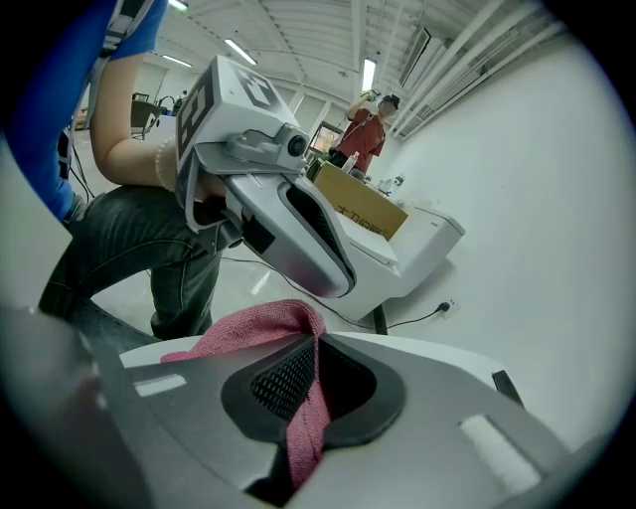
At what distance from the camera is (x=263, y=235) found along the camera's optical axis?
0.079 metres

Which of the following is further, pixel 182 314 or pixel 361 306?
pixel 361 306

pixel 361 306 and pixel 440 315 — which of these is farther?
pixel 361 306

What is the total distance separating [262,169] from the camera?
0.088 m

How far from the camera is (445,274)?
0.597 m

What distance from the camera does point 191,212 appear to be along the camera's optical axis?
7.7 cm

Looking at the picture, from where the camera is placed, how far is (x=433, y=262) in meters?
0.567

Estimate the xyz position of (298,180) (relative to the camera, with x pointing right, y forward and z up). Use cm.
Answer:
(-1.6, 11.9, 6.5)

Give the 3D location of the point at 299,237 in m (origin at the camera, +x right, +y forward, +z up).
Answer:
(-0.010, 0.083, 0.011)

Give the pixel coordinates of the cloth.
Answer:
(256,329)

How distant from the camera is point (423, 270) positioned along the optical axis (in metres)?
0.592

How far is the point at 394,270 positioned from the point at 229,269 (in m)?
0.773

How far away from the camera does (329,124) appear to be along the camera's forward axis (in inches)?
137.61

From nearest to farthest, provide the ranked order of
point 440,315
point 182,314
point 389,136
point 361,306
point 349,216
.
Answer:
1. point 182,314
2. point 440,315
3. point 361,306
4. point 349,216
5. point 389,136

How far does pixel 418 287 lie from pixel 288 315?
85.6cm

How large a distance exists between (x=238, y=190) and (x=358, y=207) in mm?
997

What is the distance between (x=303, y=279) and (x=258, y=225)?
0.041 metres

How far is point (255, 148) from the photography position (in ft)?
0.266
